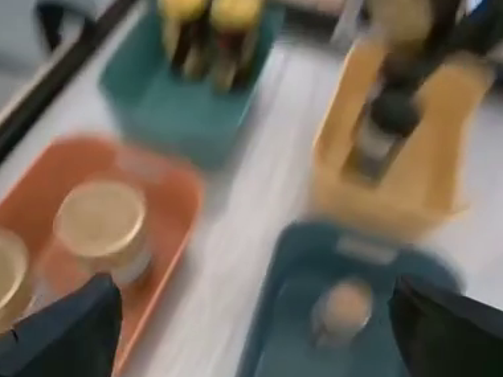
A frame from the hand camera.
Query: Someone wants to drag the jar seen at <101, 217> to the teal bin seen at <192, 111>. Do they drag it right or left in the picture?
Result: Right.
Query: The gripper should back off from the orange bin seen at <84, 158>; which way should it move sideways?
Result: Right.
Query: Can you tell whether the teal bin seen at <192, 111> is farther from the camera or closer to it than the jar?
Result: Farther.
